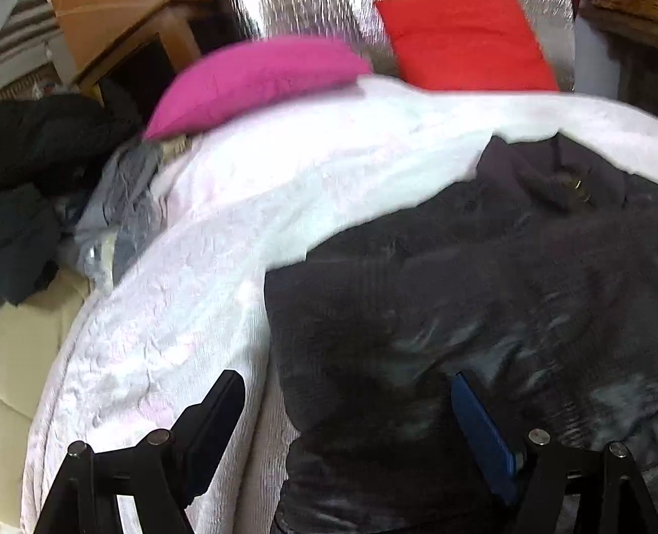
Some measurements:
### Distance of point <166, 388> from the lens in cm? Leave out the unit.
21.9

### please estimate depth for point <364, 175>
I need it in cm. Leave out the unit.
36.2

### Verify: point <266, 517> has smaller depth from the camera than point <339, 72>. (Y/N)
Y.

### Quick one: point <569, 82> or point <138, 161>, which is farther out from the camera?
point <569, 82>

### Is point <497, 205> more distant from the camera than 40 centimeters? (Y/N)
N.

